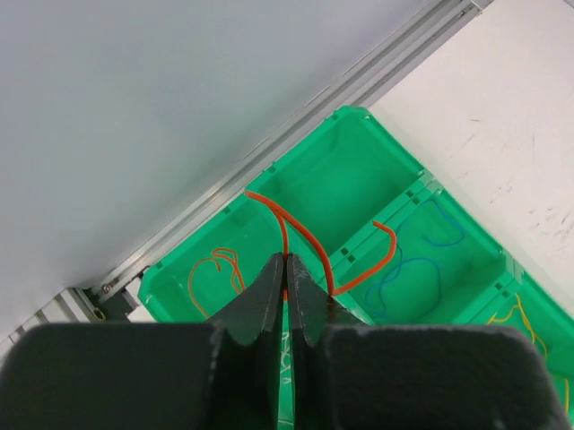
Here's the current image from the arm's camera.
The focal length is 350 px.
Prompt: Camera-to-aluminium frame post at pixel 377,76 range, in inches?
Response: Approx. 19.1 inches

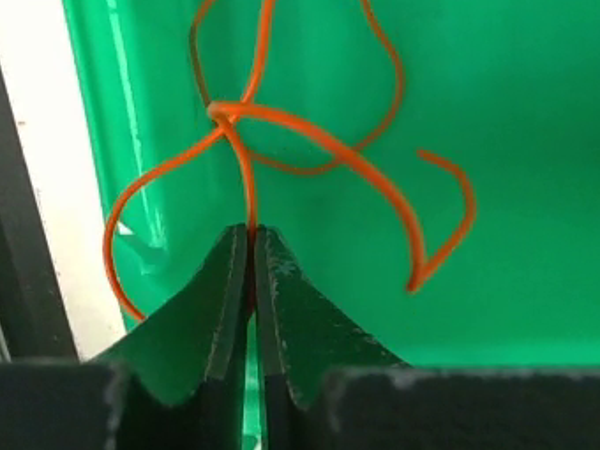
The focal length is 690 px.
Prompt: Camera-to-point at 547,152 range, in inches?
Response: Approx. 7.8 inches

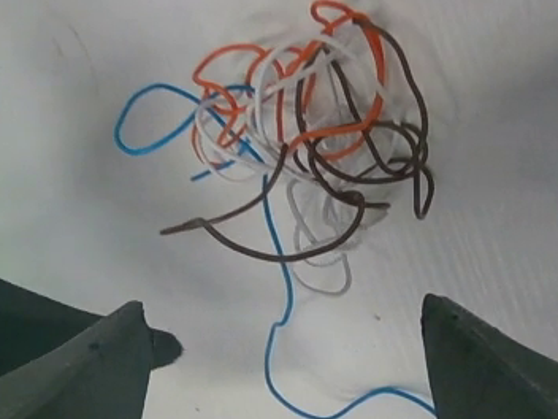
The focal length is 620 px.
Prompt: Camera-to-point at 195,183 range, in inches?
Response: Approx. 10.5 inches

